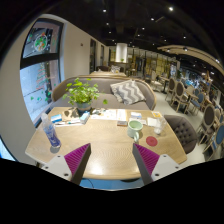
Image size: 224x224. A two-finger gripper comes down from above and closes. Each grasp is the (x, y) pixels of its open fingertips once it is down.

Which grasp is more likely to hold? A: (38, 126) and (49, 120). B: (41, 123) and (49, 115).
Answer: B

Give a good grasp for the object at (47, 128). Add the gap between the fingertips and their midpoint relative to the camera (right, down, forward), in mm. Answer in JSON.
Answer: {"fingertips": [[40, 122], [50, 117]], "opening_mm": 67, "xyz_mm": [-340, 41, 342]}

